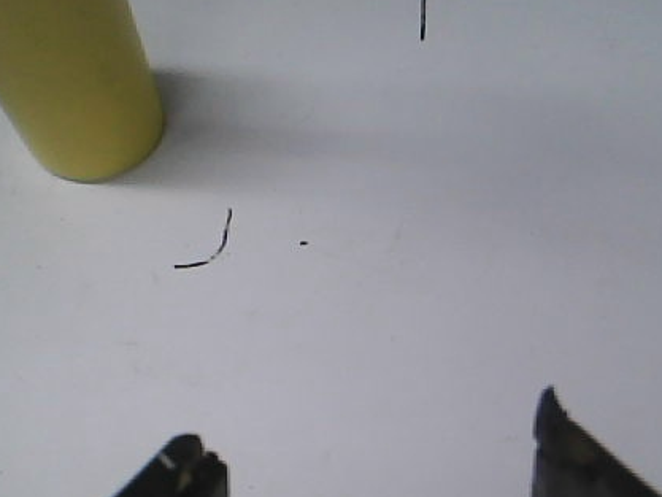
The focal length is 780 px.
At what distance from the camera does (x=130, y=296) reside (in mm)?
339

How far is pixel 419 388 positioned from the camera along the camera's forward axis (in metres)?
0.32

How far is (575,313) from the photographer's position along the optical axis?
0.33 meters

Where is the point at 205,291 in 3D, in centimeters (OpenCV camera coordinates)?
(-5.4, 1.9, 34.0)

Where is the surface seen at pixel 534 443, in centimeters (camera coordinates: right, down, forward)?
(8.1, 7.8, 30.9)

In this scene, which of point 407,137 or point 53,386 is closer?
point 53,386

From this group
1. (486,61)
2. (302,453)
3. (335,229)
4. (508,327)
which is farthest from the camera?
(486,61)

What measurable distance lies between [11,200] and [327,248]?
0.14m

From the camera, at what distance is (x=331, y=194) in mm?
361

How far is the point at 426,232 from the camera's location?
1.155 feet

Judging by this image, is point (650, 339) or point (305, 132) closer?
point (650, 339)

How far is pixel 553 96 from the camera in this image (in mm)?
385

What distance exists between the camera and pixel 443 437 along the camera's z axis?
311mm

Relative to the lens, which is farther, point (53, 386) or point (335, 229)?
point (335, 229)

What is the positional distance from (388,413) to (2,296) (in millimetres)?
170

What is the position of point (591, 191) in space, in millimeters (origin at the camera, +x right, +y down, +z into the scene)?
(121, -26, 361)

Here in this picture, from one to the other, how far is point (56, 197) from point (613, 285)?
25.1 centimetres

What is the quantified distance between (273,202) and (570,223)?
136 mm

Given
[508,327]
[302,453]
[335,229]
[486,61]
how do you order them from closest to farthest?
[302,453] < [508,327] < [335,229] < [486,61]

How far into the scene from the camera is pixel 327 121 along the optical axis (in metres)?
0.38

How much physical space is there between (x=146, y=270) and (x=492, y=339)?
152 millimetres

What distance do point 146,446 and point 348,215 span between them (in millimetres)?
132

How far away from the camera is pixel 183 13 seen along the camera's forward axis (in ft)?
1.33
